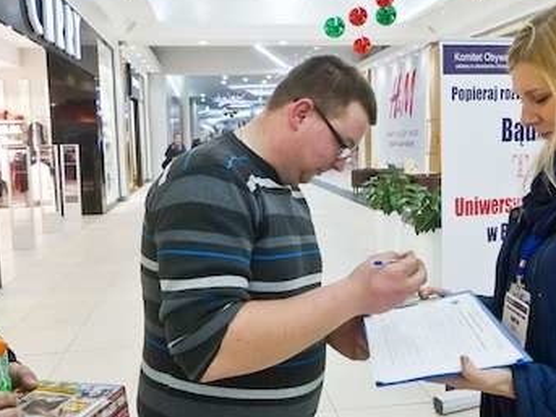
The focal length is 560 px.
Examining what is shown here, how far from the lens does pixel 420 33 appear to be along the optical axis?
12.2 meters

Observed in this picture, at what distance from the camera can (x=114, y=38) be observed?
11184mm

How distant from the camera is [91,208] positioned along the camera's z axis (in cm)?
965

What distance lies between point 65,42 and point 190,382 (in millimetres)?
7184

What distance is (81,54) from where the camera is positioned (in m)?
8.39

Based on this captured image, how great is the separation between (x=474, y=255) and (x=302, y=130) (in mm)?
1957

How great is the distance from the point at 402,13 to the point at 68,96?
646 cm

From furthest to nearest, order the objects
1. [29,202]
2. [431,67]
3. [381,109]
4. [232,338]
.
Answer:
[381,109]
[431,67]
[29,202]
[232,338]

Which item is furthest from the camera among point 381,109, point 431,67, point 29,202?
point 381,109

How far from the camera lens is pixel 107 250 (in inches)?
261

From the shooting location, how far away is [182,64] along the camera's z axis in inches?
679

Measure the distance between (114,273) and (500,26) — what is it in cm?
869

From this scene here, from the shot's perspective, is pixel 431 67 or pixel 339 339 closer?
pixel 339 339

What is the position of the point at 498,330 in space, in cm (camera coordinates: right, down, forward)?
(41, 23, 105)

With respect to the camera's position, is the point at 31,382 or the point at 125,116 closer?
the point at 31,382

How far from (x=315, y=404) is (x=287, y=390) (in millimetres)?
140

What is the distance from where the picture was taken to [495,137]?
2650 millimetres

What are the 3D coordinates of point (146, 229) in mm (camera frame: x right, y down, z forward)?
(-237, 37, 1005)

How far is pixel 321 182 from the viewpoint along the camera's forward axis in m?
16.2

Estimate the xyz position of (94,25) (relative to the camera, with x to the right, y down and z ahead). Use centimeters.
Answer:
(-320, -320, 962)

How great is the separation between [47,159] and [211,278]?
323 inches

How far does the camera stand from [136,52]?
44.5 ft

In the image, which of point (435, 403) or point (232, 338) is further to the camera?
point (435, 403)
